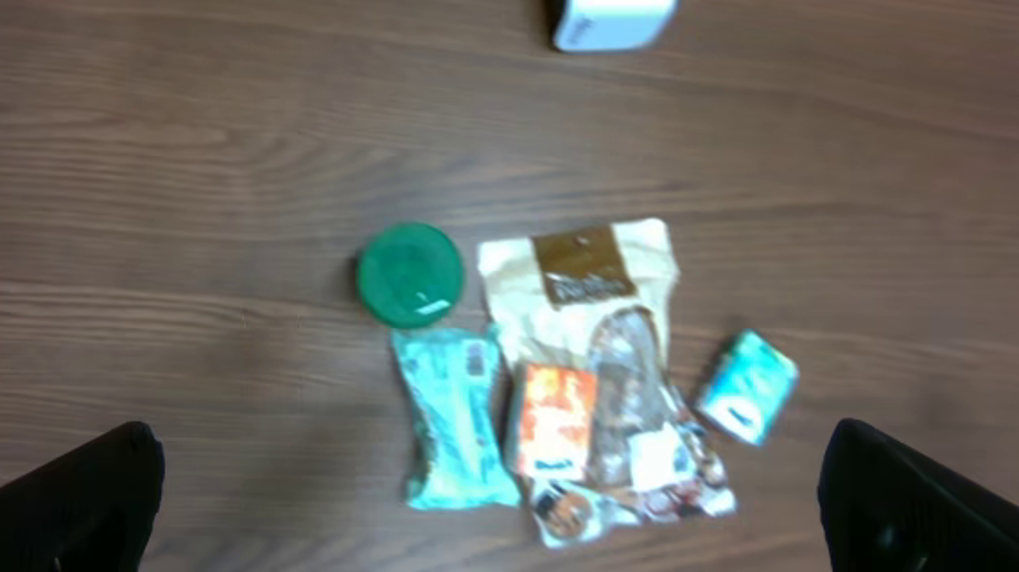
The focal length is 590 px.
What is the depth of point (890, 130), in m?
0.553
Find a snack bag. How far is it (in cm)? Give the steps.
Position in the image: (447, 357)
Endpoints: (448, 329), (464, 507)
Size in the image = sqrt((464 - 448)^2 + (507 - 329)^2) = 179 px
Actual size: about 12.1 cm
Distance from the camera = focal length * actual size / size in the image = 590 * 12.1 / 179 = 39.9 cm
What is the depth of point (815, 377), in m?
0.496
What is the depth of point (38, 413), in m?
0.378
